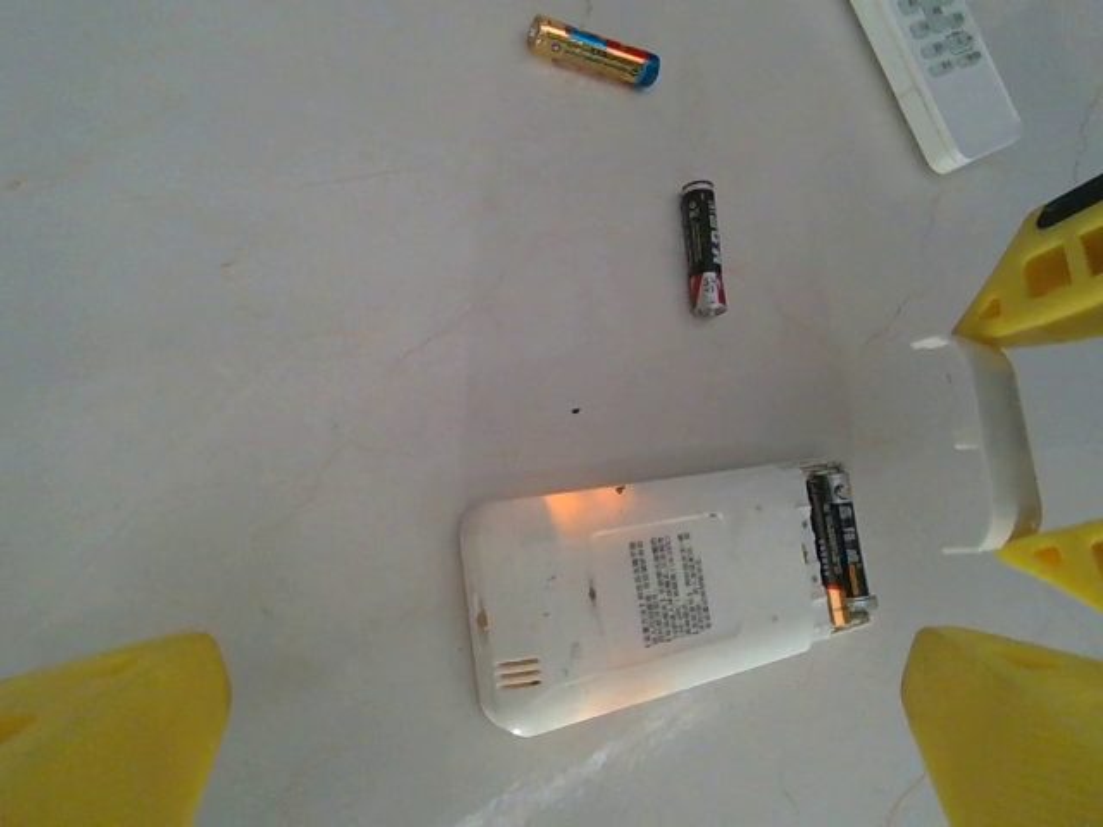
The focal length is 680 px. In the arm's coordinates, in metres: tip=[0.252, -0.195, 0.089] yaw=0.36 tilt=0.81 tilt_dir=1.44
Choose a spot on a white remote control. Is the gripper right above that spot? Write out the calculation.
White remote control: at (933, 52)
Where the gripper would land: (422, 632)
Error right in the image ≈ 0.190 m
Error up in the image ≈ 0.214 m
Image right, in the arm's axes = (cos(yaw), sin(yaw)) = (cos(0.36), sin(0.36)) = (0.936, 0.352)
Image up, in the arm's axes = (-sin(yaw), cos(yaw)) = (-0.352, 0.936)
Move = error right × image right + error up × image up = 0.190 × (0.936, 0.352) + 0.214 × (-0.352, 0.936) = (0.103, 0.267) m
Target = tip + move = (0.252, -0.195) + (0.103, 0.267) = (0.355, 0.072) m
Length of the move = √(0.103² + 0.267²) = 0.286 m
Lined up (within 0.02 m)? 0.286 ≥ 0.02, so no
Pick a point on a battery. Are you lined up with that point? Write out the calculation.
Battery: at (573, 47)
Where the gripper would land: (422, 632)
Error right in the image ≈ 0.035 m
Error up in the image ≈ 0.166 m
Image right, in the arm's axes = (cos(yaw), sin(yaw)) = (cos(0.36), sin(0.36)) = (0.936, 0.352)
Image up, in the arm's axes = (-sin(yaw), cos(yaw)) = (-0.352, 0.936)
Move = error right × image right + error up × image up = 0.035 × (0.936, 0.352) + 0.166 × (-0.352, 0.936) = (-0.026, 0.168) m
Target = tip + move = (0.252, -0.195) + (-0.026, 0.168) = (0.226, -0.027) m
Length of the move = √((-0.026)² + 0.168²) = 0.170 m
Lined up (within 0.02 m)? 0.170 ≥ 0.02, so no
